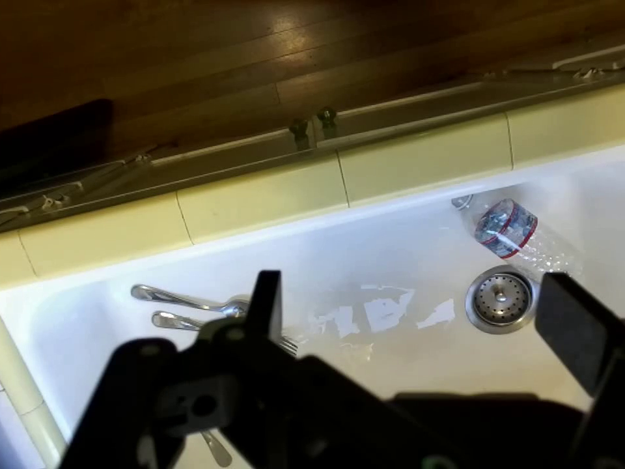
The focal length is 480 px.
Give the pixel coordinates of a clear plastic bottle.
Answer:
[506, 228]

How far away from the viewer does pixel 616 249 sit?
0.608 m

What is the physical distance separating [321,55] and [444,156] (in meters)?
0.646

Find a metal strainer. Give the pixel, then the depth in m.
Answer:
[500,296], 0.702 m

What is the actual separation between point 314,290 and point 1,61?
87.3 centimetres

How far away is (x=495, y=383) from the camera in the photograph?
2.432 feet

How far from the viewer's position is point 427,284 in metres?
0.683

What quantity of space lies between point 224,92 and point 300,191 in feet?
2.209

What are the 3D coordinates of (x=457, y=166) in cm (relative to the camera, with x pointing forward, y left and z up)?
(44.8, -13.6, 6.4)

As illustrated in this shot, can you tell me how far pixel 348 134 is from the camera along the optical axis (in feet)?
1.691

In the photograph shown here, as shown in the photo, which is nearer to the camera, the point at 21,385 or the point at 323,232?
the point at 21,385

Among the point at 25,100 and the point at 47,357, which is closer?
the point at 47,357

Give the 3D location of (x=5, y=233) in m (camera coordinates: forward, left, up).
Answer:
(0.451, 0.288, 0.001)

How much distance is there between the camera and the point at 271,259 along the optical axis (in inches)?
25.97

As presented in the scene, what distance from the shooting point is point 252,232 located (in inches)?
17.89

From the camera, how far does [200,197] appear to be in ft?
1.449

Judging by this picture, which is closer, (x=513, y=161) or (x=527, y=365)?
(x=513, y=161)

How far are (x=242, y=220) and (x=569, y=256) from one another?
465mm

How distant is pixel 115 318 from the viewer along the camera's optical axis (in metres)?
0.673
